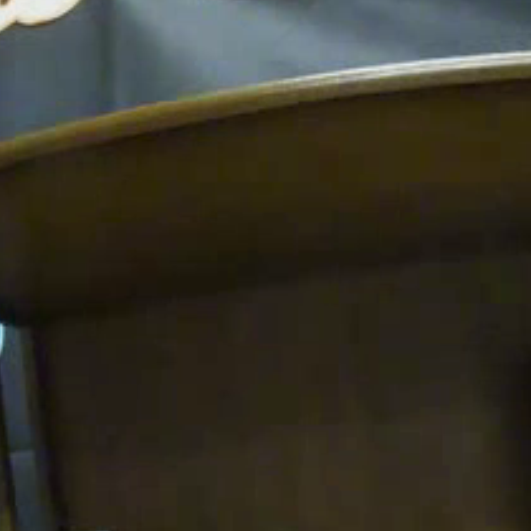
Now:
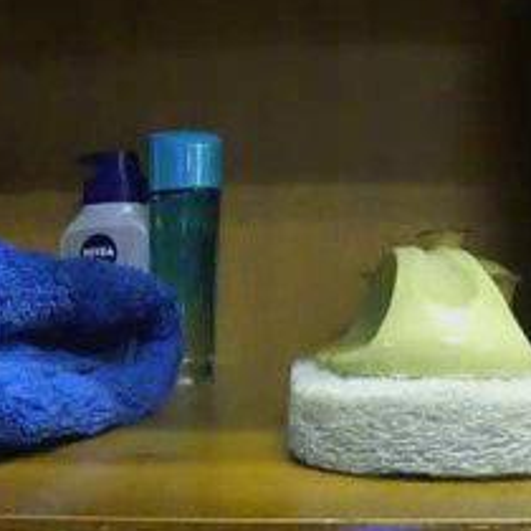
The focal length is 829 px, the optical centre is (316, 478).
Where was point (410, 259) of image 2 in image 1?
out of view
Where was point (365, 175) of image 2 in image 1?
out of view
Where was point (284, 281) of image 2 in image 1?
out of view
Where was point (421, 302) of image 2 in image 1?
out of view
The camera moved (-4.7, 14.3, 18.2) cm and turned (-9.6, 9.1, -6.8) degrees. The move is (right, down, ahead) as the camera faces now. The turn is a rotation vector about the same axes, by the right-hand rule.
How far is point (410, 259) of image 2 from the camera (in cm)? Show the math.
Same point in image 1: out of view, so can't triangulate
Depth ~ 20.1 cm
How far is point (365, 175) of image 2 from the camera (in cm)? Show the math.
Same point in image 1: out of view, so can't triangulate
Depth ~ 45.4 cm
